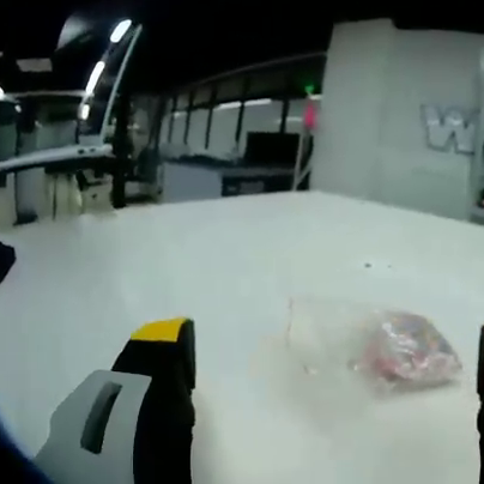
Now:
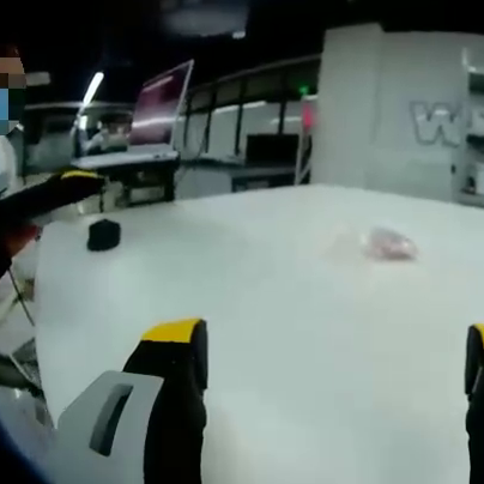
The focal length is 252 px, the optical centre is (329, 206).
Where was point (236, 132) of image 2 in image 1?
[237, 129]
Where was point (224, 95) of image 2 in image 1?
[226, 91]
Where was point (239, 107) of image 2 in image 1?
[240, 104]
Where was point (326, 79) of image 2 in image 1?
[332, 78]
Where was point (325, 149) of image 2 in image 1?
[327, 151]
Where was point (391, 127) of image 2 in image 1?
[400, 130]
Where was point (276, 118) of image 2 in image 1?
[278, 116]
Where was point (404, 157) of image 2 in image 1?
[413, 164]
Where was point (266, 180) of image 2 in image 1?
[261, 181]
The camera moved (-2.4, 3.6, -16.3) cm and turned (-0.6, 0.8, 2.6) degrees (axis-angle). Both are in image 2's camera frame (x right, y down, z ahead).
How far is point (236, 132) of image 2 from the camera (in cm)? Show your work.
Match in image 1: (237, 129)
Lens distortion: too large to triangulate
Depth ≈ 319.0 cm
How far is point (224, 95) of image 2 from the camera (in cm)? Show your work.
Match in image 1: (226, 91)
Lens distortion: too large to triangulate
Depth ≈ 320.8 cm
